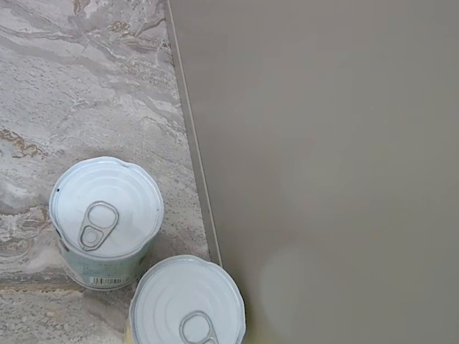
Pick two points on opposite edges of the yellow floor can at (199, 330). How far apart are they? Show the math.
Real size ≈ 7.3 cm
Edges: (129, 307), (240, 343)
Size in pixels = √((240 - 129)² + (343 - 307)²) = 117 px
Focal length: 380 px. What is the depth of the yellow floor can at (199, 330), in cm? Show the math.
Distance = focal length · real size / size in pixels = 380 · 7.3 / 117 = 23.7 cm
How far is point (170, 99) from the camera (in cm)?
39.7
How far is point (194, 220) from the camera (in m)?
0.340
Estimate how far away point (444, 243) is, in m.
0.122
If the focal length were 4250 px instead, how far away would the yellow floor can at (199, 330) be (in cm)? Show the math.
Distance = focal length · real size / size in pixels = 4250 · 7.3 / 117 = 265.2 cm
